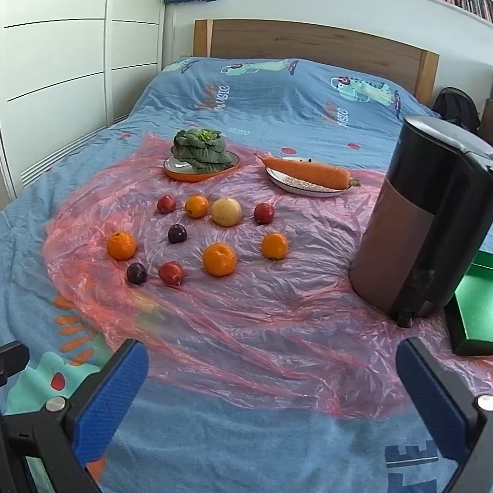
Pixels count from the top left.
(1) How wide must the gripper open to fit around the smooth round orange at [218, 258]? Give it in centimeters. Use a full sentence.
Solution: From the image, the width of the smooth round orange at [218, 258] is estimated at 4.6 centimeters.
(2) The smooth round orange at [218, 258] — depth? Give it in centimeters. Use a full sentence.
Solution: The camera sees the smooth round orange at [218, 258] at a depth of 37.5 centimeters.
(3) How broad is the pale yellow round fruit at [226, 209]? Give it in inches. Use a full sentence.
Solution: The span of the pale yellow round fruit at [226, 209] from edge to edge is 2.1 inches.
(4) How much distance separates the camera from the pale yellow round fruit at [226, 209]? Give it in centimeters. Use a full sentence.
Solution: Looking through the camera, the pale yellow round fruit at [226, 209] is about 46.8 centimeters away.
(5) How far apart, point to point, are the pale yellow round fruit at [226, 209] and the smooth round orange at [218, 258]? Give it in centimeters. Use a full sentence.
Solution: The pale yellow round fruit at [226, 209] and the smooth round orange at [218, 258] are 12.2 centimeters apart.
